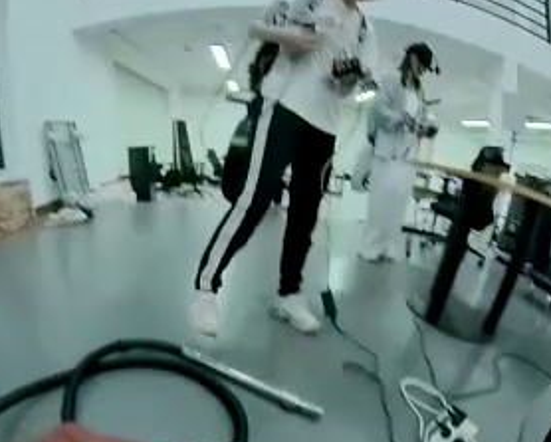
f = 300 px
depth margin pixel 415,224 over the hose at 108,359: 3.366 metres
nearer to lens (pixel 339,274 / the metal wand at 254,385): the metal wand at 254,385
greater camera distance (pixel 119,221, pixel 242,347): pixel 119,221
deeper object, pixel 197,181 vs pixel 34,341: pixel 197,181
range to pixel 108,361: 0.795 metres
